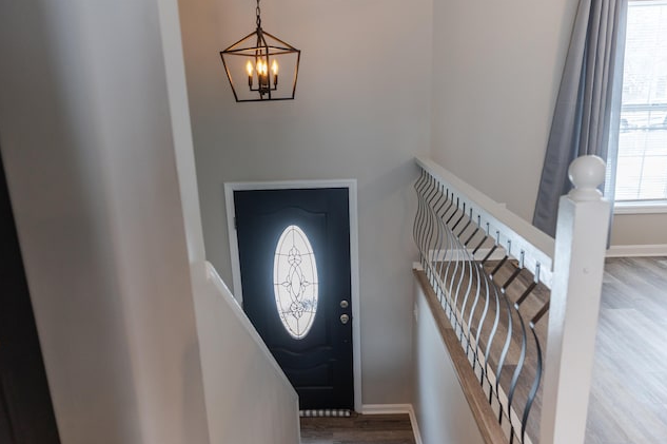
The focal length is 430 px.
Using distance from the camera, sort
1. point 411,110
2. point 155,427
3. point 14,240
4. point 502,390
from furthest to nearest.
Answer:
point 411,110, point 502,390, point 155,427, point 14,240

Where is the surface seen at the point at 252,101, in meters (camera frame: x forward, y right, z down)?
(3.36, -0.63, -0.94)

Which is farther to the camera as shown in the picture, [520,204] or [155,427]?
[520,204]

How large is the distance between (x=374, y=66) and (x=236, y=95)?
3.59 feet

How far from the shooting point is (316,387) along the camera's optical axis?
3976mm

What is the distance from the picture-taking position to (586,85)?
11.4 ft

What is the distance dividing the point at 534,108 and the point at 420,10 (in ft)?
4.29

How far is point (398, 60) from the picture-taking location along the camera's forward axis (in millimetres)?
3272

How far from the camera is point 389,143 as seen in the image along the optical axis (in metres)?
3.42

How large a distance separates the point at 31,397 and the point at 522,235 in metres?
1.25

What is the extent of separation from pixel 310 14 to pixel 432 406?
2910mm

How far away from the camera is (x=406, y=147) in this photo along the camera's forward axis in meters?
3.42

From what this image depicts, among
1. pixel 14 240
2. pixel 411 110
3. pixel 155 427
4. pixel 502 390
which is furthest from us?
pixel 411 110

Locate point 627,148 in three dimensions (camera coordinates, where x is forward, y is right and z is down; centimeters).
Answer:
(392, 268, -67)

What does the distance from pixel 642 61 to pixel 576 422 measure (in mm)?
3820

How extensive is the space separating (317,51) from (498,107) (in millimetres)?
1602

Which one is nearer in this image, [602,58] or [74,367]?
[74,367]

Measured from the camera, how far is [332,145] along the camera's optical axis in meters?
3.44

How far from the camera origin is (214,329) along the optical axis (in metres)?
0.99

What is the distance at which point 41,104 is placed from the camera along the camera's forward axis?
0.71m

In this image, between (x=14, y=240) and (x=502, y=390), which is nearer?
(x=14, y=240)

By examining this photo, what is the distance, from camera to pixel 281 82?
11.0 ft

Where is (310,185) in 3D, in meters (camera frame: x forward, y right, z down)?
(3.51, -0.19, -0.30)
